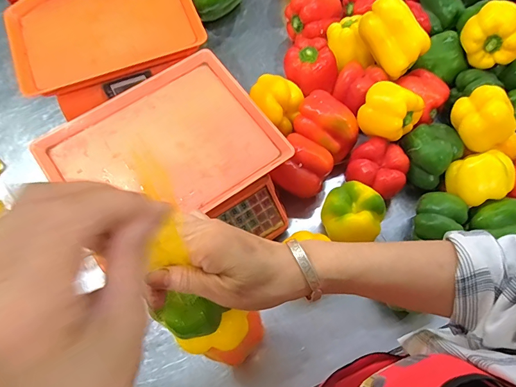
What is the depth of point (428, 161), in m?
0.561
